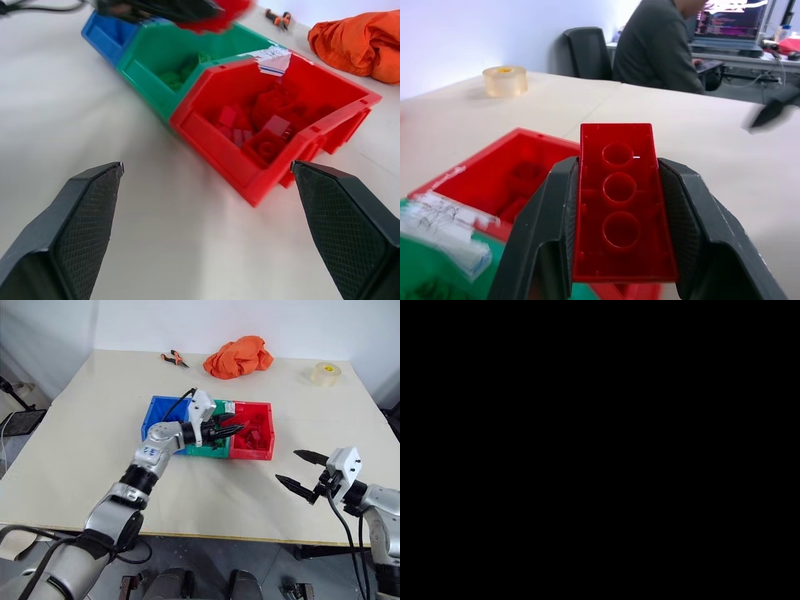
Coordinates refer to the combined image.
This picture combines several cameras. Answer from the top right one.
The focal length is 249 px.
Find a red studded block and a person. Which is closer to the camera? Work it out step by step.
Red studded block: pixel (621, 205), depth: about 8.4 cm
Person: pixel (662, 44), depth: about 85.0 cm
Comparison: 8.4 < 85.0
Answer: red studded block
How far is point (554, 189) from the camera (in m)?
0.069
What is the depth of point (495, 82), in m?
0.622
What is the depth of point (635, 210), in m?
0.084
